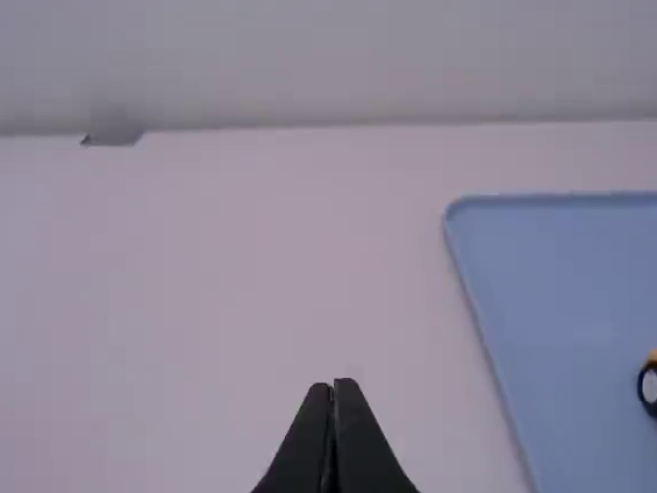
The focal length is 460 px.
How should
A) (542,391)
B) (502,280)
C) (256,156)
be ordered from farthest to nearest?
(256,156) > (502,280) > (542,391)

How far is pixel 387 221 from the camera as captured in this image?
405 mm

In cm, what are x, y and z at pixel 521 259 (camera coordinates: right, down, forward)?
(15.4, 1.1, 36.2)

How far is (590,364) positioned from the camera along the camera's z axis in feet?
0.94

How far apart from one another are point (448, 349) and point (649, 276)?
0.590 feet

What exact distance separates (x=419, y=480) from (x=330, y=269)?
0.545ft

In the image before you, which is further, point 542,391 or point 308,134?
point 308,134

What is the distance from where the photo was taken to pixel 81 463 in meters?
0.25

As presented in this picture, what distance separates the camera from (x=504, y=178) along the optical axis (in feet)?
1.50

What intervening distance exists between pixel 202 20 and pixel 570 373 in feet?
1.58

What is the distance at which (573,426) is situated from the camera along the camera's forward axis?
0.843 feet

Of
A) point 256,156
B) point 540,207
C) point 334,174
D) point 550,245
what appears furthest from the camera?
point 256,156

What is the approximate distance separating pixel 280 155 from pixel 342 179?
83 millimetres

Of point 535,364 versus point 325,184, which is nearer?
point 535,364

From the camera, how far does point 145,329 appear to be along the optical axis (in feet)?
1.03

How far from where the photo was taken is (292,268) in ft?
1.18

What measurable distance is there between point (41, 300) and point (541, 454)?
34.7 centimetres

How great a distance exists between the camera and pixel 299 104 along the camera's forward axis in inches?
21.82

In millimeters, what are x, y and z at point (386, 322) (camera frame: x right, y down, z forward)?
(40, 53, 318)

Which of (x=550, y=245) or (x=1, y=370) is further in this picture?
(x=550, y=245)

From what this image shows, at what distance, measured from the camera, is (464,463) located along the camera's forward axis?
245 millimetres

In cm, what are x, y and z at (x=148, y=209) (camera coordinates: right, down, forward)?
(-16.6, -3.4, 42.1)

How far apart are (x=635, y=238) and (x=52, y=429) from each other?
448 mm
